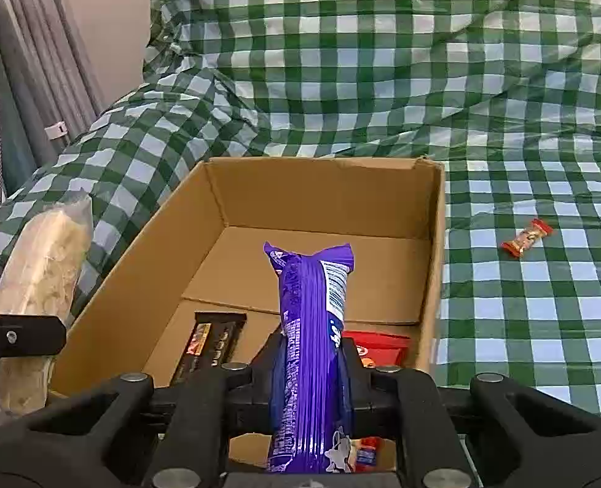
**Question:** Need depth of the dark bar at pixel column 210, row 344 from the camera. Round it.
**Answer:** about 17 inches

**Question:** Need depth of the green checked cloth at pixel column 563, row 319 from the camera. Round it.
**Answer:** about 17 inches

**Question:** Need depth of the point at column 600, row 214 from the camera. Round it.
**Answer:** about 21 inches

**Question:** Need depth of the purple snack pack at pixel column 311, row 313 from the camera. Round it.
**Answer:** about 6 inches

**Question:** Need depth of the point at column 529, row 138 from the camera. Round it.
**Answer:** about 26 inches

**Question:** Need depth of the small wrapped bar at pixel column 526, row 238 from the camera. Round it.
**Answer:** about 20 inches

